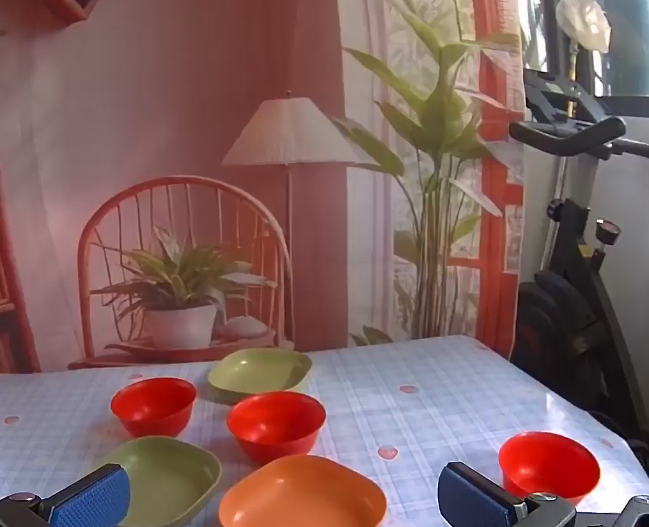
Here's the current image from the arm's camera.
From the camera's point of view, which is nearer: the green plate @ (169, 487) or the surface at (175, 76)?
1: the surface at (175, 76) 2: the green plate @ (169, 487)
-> 2: the green plate @ (169, 487)
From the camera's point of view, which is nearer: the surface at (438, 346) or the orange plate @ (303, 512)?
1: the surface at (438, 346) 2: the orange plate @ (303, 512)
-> 2: the orange plate @ (303, 512)
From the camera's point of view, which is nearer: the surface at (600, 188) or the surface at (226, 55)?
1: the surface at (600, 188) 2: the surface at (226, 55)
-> 2: the surface at (226, 55)
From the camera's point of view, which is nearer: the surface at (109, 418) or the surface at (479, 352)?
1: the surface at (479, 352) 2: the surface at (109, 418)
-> 2: the surface at (109, 418)
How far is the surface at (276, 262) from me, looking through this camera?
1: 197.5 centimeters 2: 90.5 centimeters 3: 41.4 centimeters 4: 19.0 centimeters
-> 2: 90.5 centimeters
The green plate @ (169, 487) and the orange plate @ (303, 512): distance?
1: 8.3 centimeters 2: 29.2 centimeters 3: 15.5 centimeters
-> 3: 15.5 centimeters
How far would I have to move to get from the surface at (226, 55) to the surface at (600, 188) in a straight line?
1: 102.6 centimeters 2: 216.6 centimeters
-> 1: 102.6 centimeters
